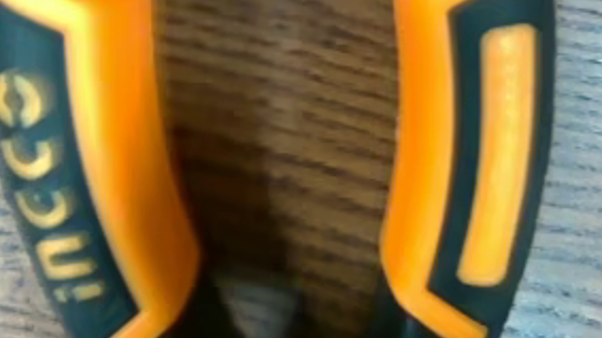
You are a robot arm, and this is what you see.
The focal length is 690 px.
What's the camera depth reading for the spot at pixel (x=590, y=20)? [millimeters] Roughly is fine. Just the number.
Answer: 83
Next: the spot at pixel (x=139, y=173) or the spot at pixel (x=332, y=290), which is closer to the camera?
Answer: spot at pixel (x=139, y=173)
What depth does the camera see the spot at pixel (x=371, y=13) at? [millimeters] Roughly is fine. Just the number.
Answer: 81
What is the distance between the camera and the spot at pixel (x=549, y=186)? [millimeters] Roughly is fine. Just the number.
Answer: 91
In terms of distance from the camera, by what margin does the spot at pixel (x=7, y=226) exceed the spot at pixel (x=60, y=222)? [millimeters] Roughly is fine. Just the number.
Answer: 25
